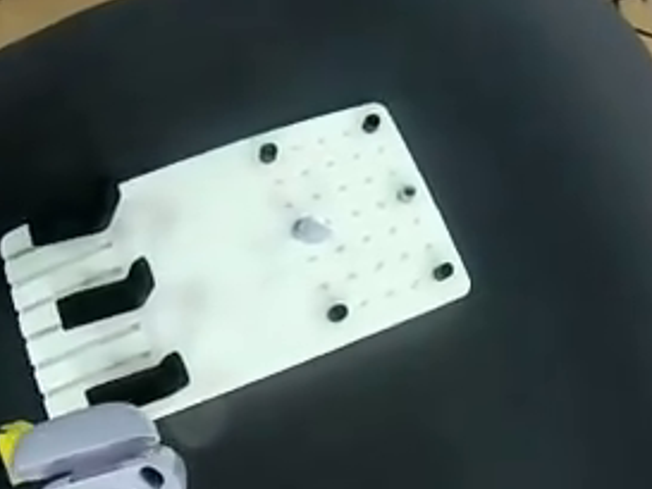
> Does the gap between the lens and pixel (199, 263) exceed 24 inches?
no
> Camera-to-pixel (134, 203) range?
The depth is 12.8 inches.
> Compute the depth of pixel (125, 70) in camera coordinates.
Roughly 14.3 inches.
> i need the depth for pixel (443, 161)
It's roughly 14.9 inches from the lens.
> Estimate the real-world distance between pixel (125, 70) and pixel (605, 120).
Estimated: 16.8 inches.
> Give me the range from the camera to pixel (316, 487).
About 11.6 inches from the camera.
